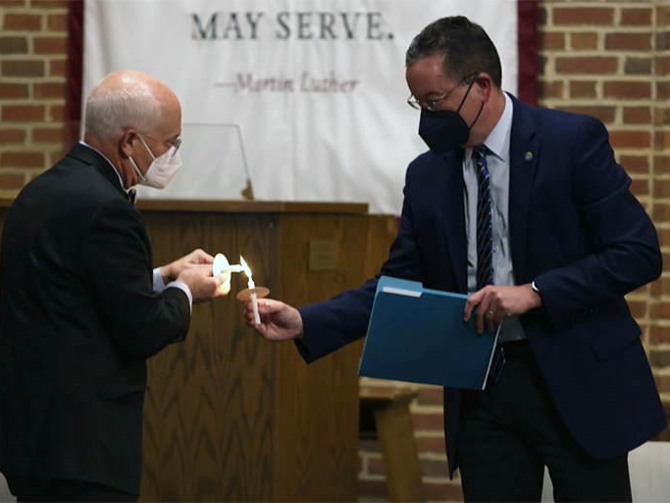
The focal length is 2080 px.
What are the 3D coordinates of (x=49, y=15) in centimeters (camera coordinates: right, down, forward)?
(-125, -103, 911)

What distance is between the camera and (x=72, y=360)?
13.0 feet

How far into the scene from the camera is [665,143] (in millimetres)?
8354

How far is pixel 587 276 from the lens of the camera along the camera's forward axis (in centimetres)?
427

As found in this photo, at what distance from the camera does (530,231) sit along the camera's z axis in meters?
4.42

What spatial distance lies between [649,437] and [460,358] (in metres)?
0.43

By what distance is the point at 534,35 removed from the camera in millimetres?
8454

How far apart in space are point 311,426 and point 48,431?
9.95ft

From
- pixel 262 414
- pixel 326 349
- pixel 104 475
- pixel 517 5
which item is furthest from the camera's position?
pixel 517 5

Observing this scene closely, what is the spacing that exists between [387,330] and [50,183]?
2.74 feet

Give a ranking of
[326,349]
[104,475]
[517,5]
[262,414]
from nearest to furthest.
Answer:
[104,475], [326,349], [262,414], [517,5]

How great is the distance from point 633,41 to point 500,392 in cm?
426

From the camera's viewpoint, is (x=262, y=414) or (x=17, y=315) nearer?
(x=17, y=315)

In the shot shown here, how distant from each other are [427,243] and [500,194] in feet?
1.00

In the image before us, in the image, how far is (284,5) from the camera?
8.76m

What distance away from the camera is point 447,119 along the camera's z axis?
4.56 metres

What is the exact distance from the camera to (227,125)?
875 centimetres

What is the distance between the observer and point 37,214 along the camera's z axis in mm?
4038

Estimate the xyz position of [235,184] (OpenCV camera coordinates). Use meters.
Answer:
(-0.42, -0.28, 8.74)

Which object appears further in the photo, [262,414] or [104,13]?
[104,13]

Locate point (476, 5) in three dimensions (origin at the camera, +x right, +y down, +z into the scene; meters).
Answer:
(0.57, -1.00, 8.49)

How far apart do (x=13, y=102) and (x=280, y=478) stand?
3120mm

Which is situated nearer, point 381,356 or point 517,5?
point 381,356
